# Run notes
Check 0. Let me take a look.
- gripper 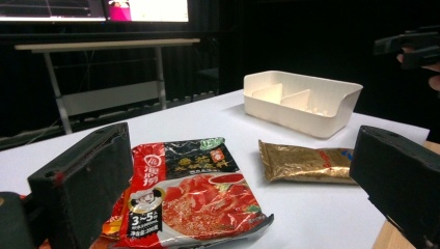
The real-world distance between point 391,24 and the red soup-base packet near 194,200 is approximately 0.923 m.
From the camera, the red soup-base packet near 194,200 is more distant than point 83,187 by 0.177 m.
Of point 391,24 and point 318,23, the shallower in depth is point 391,24.
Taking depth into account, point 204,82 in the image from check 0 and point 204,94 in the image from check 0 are 0.160 m apart.
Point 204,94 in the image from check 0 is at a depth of 2.944 m.
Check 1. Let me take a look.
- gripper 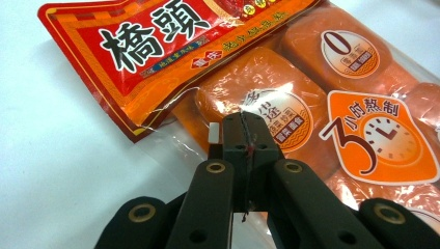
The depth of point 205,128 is 0.103 m.
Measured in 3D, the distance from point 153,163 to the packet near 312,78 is 0.096 m.
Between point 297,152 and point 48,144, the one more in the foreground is point 297,152.
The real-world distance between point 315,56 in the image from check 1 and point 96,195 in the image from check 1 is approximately 0.139 m.
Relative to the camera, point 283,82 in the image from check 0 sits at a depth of 0.606 m.
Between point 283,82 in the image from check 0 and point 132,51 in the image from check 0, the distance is 1.733 m.
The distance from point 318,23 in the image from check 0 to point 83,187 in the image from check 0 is 1.227 m.
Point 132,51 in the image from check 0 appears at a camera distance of 1.969 m.
